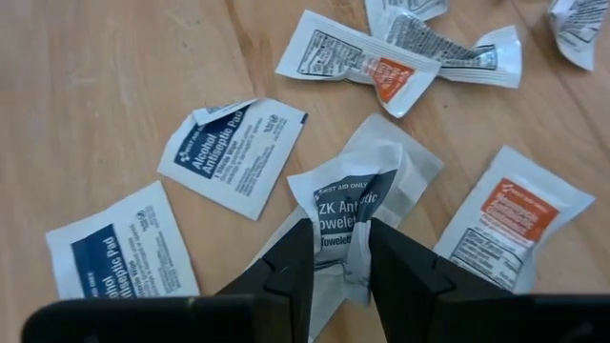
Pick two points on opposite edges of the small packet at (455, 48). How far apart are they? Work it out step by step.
Actual span ≈ 5.7 cm
Endpoints: (372, 35), (520, 59)
Span in pixels = √((520 - 372)² + (59 - 35)²) = 150 px
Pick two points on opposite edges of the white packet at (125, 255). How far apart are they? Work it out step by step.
Actual span ≈ 5.4 cm
Endpoints: (55, 278), (181, 237)
Span in pixels = √((181 - 55)² + (278 - 237)²) = 133 px
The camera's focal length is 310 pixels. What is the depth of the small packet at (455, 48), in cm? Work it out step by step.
Distance from the camera = focal length × actual span / span in pixels = 310 × 5.7 / 150 = 11.8 cm
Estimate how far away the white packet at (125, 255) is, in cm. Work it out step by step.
Distance from the camera = focal length × actual span / span in pixels = 310 × 5.4 / 133 = 12.6 cm
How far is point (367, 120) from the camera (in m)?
0.125
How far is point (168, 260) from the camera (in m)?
0.119
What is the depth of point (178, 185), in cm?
12.8
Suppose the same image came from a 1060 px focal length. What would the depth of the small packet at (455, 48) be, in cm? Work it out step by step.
Distance from the camera = focal length × actual span / span in pixels = 1060 × 5.7 / 150 = 40.3 cm
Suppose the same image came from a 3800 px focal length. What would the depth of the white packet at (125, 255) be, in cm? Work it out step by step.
Distance from the camera = focal length × actual span / span in pixels = 3800 × 5.4 / 133 = 154.3 cm
